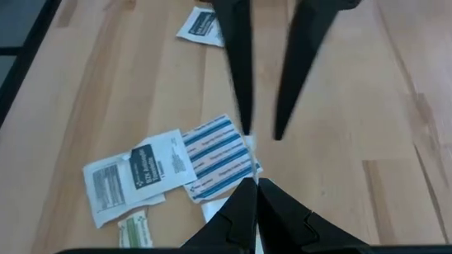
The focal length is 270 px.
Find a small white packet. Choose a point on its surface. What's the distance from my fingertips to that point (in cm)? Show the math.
Where the fingertips would meet: pixel (262, 193), depth ≈ 10.9 cm
Small white packet: pixel (135, 238), depth ≈ 19.0 cm
Forward = object depth - fingertip depth = 19.0 - 10.9 = 8.1 cm
Right of the fingertips ≈ -8.2 cm
Down from the fingertips ≈ 4.6 cm
Distance = sqrt(forward^2 + right^2 + down^2) = sqrt(8.1^2 + (-8.2)^2 + 4.6^2) = 12.4 cm
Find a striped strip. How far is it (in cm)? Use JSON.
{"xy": [229, 139], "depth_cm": 22.4}
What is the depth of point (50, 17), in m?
0.310
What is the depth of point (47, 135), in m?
0.236
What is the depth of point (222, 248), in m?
0.036
